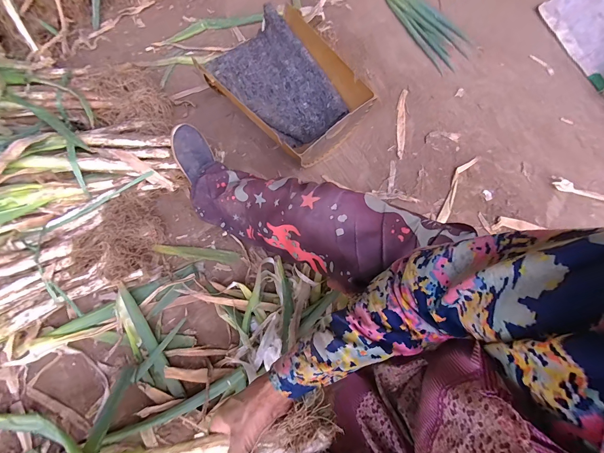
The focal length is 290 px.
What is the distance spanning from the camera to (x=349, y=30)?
96.6 cm

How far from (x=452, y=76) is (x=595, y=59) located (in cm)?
49.6

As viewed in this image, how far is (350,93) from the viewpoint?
2.573 ft

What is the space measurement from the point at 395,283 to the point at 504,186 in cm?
71.7

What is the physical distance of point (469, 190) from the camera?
32.02 inches

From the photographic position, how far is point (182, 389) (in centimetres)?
64.5

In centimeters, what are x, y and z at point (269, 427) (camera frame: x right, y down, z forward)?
(-3.5, 21.4, 31.1)

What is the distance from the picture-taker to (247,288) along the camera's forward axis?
0.69 m

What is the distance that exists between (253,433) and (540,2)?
1484mm

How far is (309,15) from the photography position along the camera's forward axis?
37.99 inches

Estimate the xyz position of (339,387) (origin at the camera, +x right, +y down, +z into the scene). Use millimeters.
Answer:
(52, 227, 411)

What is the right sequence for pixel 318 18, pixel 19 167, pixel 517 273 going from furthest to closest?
pixel 318 18
pixel 19 167
pixel 517 273

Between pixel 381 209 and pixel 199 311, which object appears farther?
pixel 199 311

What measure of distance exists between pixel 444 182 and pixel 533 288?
704 mm

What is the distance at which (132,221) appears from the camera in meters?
0.69

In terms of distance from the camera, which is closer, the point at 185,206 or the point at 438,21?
the point at 185,206

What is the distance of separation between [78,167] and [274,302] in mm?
535

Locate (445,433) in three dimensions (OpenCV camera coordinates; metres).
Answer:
(0.119, 0.172, 0.243)

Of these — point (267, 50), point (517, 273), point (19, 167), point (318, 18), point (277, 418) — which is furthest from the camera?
point (318, 18)

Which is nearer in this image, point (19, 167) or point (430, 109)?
point (19, 167)

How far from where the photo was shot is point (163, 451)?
0.37m

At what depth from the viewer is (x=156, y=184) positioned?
2.337 ft

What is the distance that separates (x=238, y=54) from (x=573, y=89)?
105.9 centimetres
